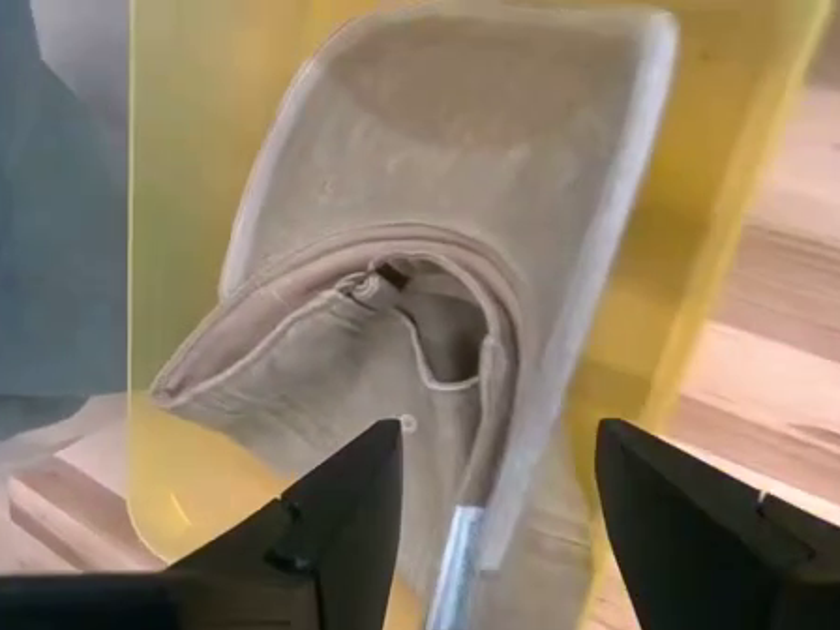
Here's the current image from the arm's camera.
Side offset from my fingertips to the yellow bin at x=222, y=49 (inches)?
3.9in to the left
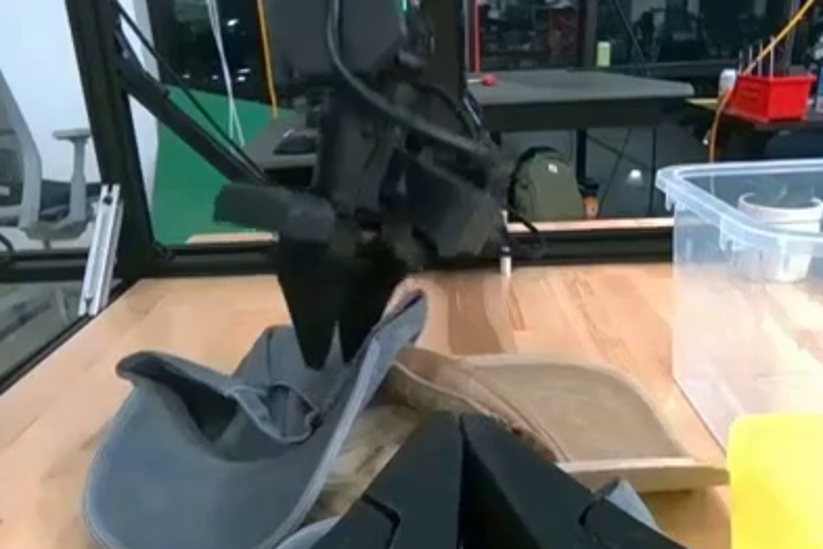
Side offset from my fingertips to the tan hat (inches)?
3.8in to the right
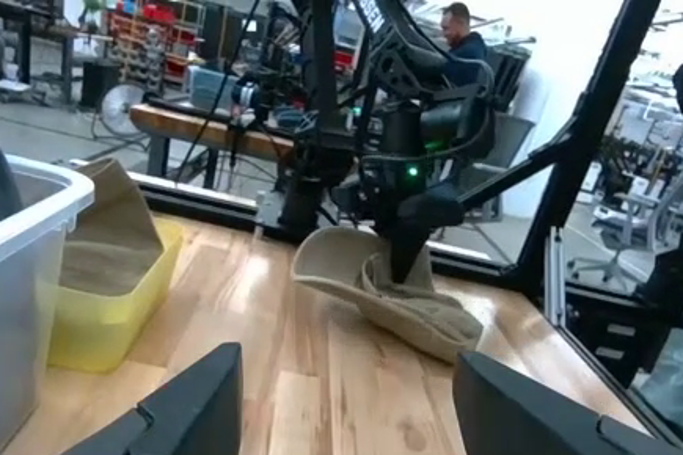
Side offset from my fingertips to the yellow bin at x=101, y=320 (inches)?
6.9in to the left
